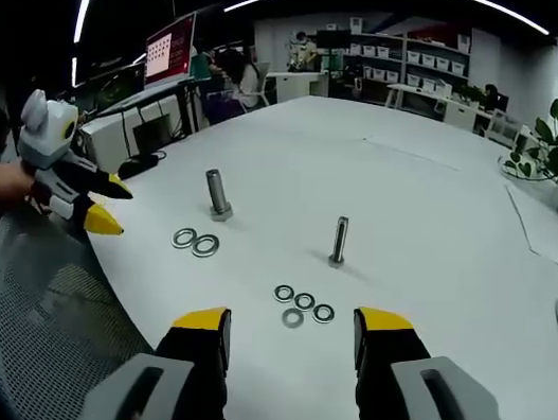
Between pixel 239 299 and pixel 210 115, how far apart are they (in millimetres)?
2659

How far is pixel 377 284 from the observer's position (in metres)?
0.202

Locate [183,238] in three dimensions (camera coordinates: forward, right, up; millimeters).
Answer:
(274, -126, -37)

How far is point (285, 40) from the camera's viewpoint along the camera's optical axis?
4.702 meters

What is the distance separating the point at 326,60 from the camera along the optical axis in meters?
3.307

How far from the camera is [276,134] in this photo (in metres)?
0.578

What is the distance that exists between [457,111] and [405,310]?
289.5cm

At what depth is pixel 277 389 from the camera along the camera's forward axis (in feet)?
0.428

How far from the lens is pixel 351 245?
248 millimetres

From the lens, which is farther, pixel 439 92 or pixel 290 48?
pixel 290 48

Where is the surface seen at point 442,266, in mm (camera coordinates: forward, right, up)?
(206, 191, -66)

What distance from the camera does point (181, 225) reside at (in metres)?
0.296

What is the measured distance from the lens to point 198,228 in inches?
11.38

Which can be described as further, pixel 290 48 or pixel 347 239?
pixel 290 48

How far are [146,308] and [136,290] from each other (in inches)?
1.28

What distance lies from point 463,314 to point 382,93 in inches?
205.41

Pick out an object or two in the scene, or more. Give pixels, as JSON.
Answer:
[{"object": "mesh chair seat", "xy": [47, 320]}]

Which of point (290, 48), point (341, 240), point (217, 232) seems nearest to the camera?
point (341, 240)
